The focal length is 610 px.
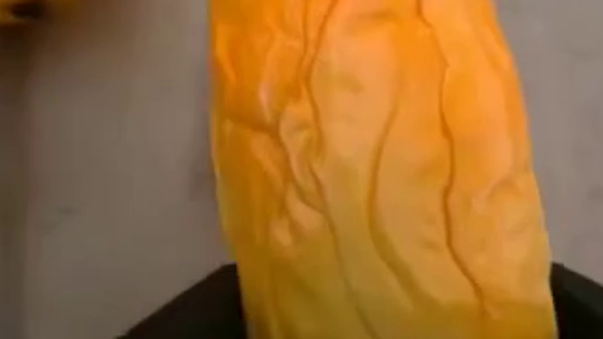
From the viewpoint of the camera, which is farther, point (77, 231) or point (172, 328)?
point (77, 231)

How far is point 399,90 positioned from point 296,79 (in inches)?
0.52

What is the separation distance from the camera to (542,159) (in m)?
0.122

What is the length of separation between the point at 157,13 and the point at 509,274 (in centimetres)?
8.8

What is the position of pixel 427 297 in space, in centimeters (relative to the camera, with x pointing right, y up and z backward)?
(1.6, -1.6, -7.4)

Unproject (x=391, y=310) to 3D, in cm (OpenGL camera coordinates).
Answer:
(1.2, -1.8, -7.4)

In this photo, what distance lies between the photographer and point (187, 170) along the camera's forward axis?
121mm

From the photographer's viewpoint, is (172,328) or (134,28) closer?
(172,328)

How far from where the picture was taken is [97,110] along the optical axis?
12.2 centimetres

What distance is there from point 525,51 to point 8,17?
100mm

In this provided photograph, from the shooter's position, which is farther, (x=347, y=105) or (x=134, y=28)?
(x=134, y=28)

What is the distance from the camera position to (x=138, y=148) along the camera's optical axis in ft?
0.399

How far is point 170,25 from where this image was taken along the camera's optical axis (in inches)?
4.89

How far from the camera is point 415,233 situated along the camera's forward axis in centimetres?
7.4

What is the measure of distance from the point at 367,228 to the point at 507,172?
0.78 inches

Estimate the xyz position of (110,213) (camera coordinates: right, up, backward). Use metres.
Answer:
(-0.038, -0.009, -0.120)

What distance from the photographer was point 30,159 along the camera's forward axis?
12.1 cm

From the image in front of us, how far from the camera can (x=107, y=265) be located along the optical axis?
0.390ft

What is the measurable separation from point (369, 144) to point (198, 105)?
0.186ft

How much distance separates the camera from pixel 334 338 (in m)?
0.077
